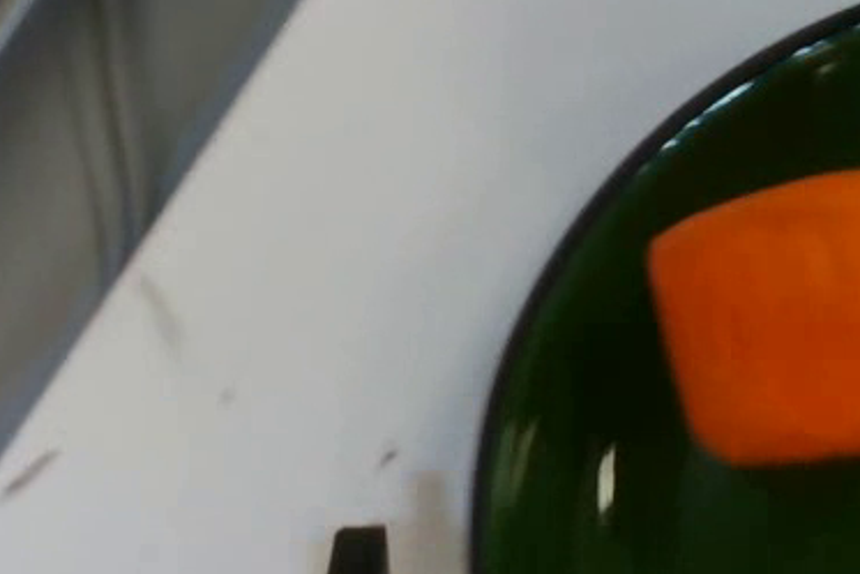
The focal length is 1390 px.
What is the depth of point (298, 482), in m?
0.341
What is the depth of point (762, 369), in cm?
25.5
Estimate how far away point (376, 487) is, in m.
0.334
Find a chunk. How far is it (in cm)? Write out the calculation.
Pixel: (821, 316)
Opposite edges: (798, 181), (837, 458)
Span in pixels = √((837 - 798)² + (458 - 181)²) = 280 px
Physical span ≈ 5.1 cm
Depth = focal length × physical span / span in pixels = 1390 × 5.1 / 280 = 25.3 cm
